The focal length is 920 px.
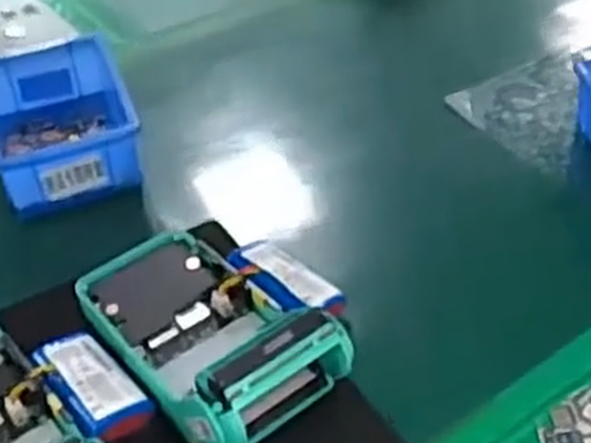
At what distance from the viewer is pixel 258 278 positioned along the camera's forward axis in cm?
52.7

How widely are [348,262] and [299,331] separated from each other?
0.208 meters

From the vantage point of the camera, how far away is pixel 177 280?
1.805 feet

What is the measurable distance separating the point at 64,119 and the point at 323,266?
0.800ft

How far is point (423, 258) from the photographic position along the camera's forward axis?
0.622m

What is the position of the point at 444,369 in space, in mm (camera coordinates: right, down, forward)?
(93, 90, 568)

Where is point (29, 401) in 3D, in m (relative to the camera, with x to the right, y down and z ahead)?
(-0.131, 0.089, 0.489)

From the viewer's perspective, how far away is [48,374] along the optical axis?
491 millimetres

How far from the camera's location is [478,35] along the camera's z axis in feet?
2.545

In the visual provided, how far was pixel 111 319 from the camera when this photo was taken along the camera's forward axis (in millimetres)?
526

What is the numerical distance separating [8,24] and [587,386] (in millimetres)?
637

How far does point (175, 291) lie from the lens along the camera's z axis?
543 mm

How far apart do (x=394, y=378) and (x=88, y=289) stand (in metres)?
0.191

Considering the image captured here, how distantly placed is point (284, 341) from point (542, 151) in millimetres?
297

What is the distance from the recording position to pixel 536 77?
0.714m

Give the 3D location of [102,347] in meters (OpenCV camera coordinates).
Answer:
(-0.102, 0.067, 0.517)

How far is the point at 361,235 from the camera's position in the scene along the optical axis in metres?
0.648
